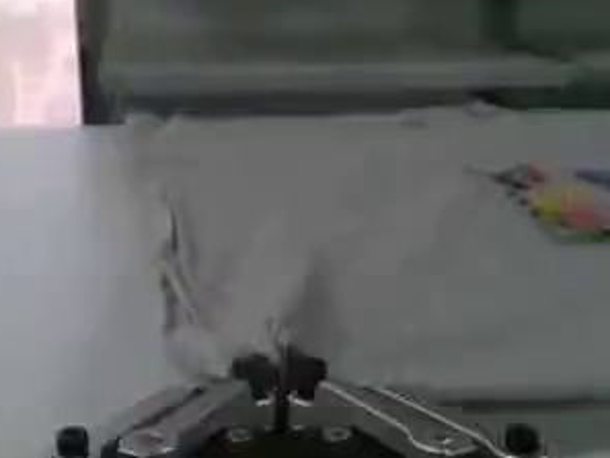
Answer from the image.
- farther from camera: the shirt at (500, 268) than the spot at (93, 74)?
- No.
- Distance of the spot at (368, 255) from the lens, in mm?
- 407mm.
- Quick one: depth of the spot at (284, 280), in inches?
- 15in.
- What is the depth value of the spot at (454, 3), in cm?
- 160cm.
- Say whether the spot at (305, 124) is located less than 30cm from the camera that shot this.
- No.
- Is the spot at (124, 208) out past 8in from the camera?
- Yes.
